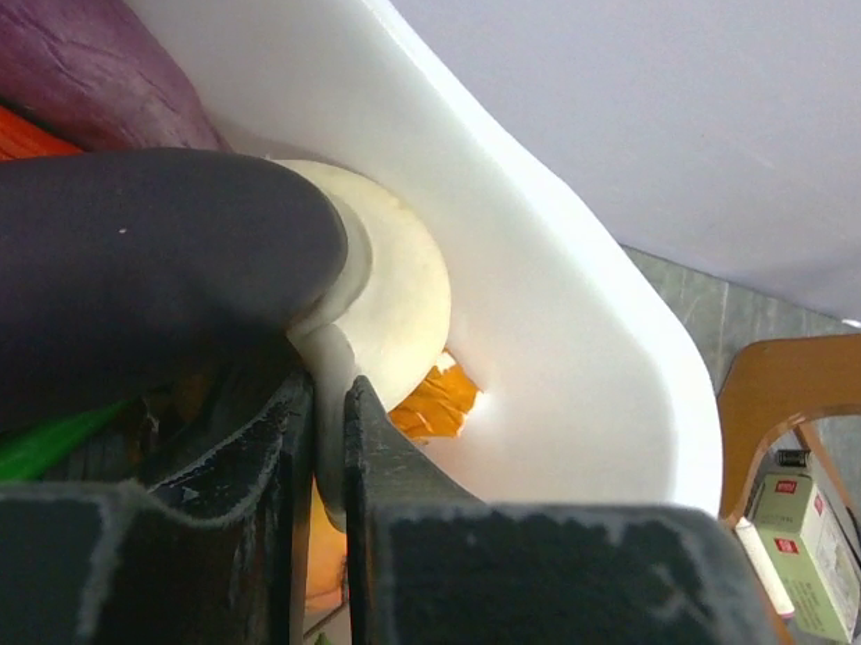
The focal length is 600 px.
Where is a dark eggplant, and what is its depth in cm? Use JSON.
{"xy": [47, 284], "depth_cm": 9.0}
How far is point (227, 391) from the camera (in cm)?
13.8
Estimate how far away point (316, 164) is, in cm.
15.1
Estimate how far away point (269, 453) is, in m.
0.093
